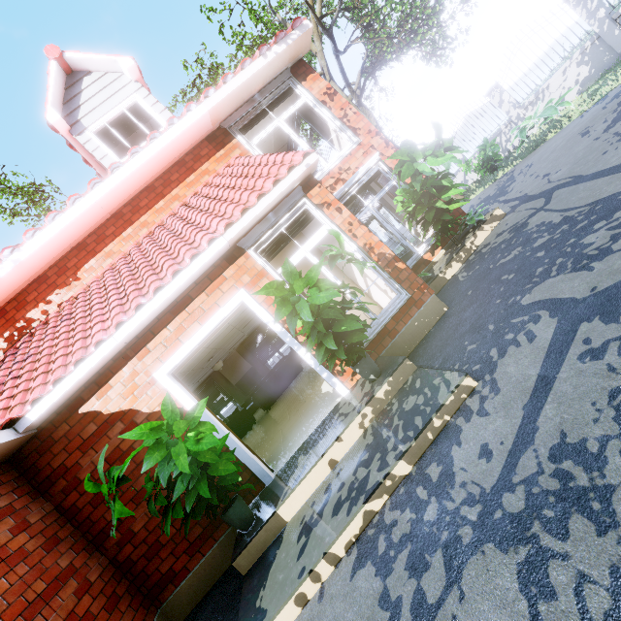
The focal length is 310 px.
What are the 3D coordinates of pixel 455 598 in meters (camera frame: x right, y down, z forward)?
(0.76, 1.50, 1.62)

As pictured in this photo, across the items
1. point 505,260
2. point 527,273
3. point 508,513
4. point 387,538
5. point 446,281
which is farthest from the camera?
point 446,281

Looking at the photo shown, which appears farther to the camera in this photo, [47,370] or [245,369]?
[245,369]

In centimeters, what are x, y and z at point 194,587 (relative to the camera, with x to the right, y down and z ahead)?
(-154, 368, 412)

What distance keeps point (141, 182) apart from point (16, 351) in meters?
4.11

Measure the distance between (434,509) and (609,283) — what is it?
225 cm

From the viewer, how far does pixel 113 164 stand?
20.2 feet

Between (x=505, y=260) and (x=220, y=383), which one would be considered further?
(x=220, y=383)

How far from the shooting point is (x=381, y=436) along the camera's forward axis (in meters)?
3.25

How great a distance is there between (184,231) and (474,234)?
18.9 feet

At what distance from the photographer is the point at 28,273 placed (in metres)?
6.13

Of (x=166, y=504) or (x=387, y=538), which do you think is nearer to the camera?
(x=387, y=538)

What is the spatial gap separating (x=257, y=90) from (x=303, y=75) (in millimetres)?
1275

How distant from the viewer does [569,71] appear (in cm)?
999

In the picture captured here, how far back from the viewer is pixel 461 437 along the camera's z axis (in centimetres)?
251

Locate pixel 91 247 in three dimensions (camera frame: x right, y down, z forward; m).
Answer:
(-4.63, -1.32, 6.57)

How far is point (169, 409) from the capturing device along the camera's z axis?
3.20 m

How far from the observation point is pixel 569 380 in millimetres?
2090

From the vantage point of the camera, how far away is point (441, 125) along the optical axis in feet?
21.0

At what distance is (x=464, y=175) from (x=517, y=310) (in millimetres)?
15159

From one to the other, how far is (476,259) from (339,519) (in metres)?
5.15

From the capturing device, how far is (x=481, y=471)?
2.10 m

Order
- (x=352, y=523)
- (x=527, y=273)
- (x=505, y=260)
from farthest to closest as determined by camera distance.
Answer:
(x=505, y=260)
(x=527, y=273)
(x=352, y=523)
